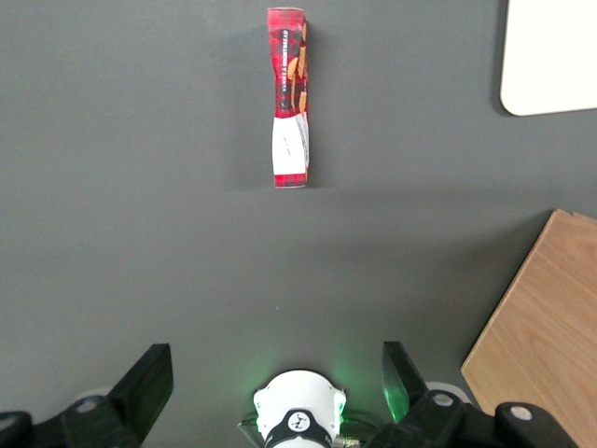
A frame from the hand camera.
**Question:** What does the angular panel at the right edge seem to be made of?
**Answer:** Wood

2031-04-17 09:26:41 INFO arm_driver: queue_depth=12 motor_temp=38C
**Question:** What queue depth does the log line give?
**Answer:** The log line gives a queue depth of 12.

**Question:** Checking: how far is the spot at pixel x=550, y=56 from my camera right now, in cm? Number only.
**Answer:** 49.5

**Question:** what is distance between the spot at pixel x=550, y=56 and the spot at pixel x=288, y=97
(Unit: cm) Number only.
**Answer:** 36.9

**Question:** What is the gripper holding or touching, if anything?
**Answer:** Nothing

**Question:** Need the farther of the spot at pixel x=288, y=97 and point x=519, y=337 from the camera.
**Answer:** point x=519, y=337

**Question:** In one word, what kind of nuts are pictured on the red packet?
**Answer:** Almonds

